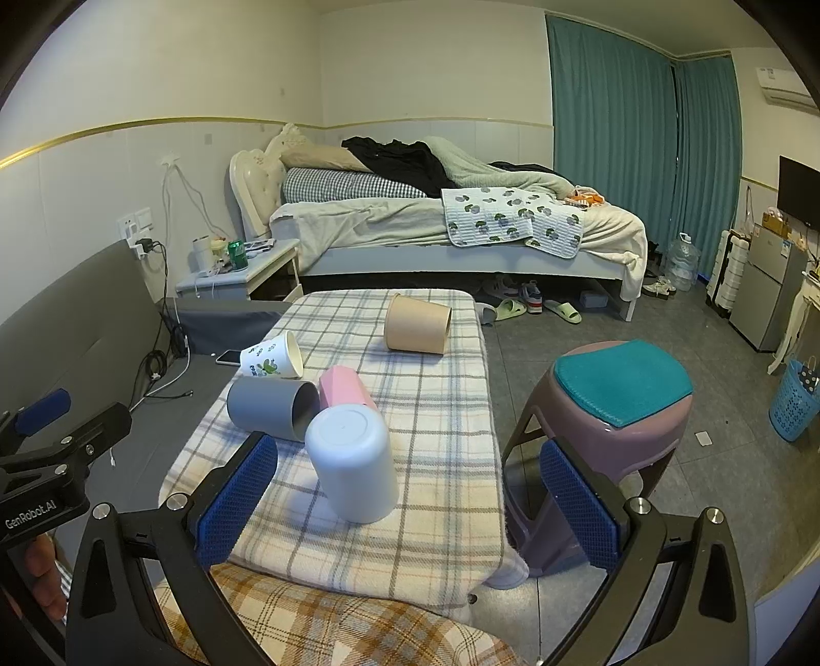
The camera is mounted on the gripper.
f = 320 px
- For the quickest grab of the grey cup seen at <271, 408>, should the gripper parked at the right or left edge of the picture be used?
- left
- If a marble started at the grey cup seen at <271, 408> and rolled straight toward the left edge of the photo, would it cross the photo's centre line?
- no
